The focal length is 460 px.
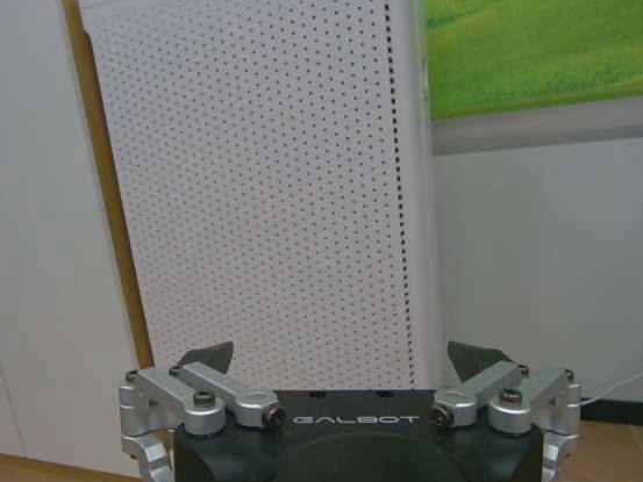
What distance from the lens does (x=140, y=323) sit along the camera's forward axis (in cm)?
91.7

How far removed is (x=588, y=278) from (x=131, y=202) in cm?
102.6

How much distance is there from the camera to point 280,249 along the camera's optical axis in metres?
0.771

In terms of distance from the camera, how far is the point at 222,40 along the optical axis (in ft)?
2.350

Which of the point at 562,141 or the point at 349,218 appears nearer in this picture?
the point at 349,218

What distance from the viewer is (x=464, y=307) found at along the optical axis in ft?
3.922

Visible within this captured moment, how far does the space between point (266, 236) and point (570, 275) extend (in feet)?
2.505

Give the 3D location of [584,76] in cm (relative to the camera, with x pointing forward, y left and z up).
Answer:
(98.7, -56.7, 35.6)

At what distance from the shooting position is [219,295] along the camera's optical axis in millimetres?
835

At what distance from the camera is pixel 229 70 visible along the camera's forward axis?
2.377 feet

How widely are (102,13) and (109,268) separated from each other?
45.9cm

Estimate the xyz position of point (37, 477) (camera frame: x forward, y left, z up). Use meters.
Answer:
(1.148, 0.725, -0.607)

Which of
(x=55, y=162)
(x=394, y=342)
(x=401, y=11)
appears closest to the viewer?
(x=401, y=11)

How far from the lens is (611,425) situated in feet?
3.693

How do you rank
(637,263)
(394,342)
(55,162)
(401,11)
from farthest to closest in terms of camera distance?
(637,263) → (55,162) → (394,342) → (401,11)

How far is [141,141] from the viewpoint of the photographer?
2.656 ft

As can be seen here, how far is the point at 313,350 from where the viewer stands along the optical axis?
0.798 meters

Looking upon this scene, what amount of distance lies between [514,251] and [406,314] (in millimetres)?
525

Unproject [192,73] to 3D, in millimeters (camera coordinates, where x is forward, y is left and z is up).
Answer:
(747, 211, 274)

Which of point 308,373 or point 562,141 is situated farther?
point 562,141

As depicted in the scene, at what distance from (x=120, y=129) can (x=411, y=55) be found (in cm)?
51.9

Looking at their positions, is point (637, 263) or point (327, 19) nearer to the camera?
point (327, 19)

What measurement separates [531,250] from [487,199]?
0.536 ft
